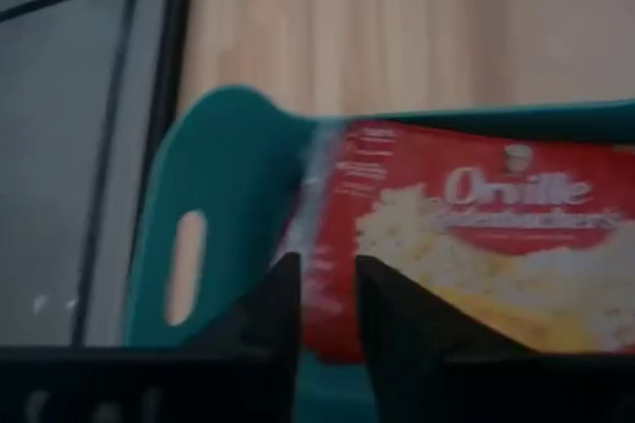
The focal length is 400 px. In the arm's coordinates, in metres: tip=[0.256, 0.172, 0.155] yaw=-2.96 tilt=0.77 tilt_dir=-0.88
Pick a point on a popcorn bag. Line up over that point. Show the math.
Popcorn bag: at (536, 230)
Going straight down, the gripper lands at: (426, 304)
Offset right in the image ≈ 0.060 m
Offset up in the image ≈ 0.030 m
Image right, in the arm's axes = (cos(yaw), sin(yaw)) = (cos(-2.96), sin(-2.96)) = (-0.984, -0.181)
Image up, in the arm's axes = (-sin(yaw), cos(yaw)) = (0.181, -0.984)
Move = offset right · image right + offset up · image up = 0.060 · (-0.984, -0.181) + 0.030 · (0.181, -0.984) = (-0.054, -0.040) m
Goal = tip + move = (0.256, 0.172) + (-0.054, -0.040) = (0.202, 0.132) m
Distance to move = √((-0.054)² + (-0.040)²) = 0.067 m
Lined up to begin with (within 0.02 m)? 0.067 ≥ 0.02, so no
